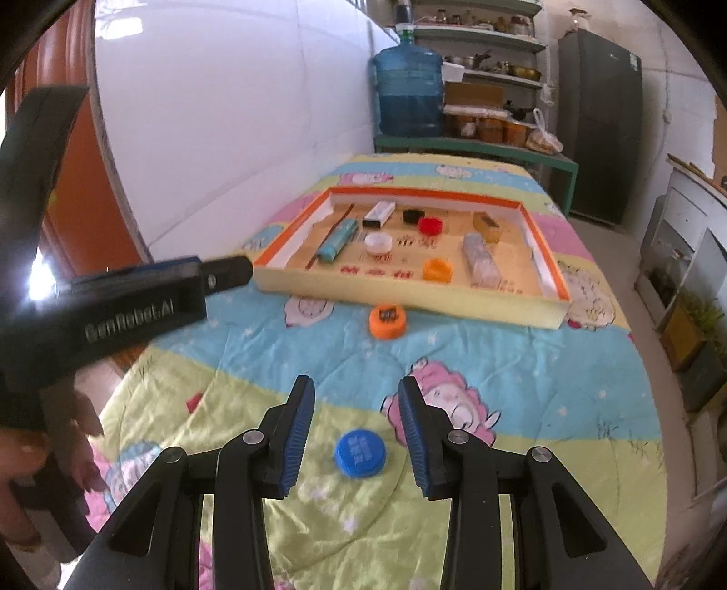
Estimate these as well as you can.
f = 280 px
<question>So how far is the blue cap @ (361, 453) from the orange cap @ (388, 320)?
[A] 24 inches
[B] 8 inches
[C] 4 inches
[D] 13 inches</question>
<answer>C</answer>
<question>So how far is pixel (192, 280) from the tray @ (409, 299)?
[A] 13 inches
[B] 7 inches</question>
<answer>B</answer>
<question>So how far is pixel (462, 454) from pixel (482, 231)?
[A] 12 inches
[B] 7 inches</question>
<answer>A</answer>
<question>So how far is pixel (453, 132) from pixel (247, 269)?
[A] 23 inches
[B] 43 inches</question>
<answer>B</answer>
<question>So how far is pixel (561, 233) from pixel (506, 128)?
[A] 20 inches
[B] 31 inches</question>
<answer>B</answer>
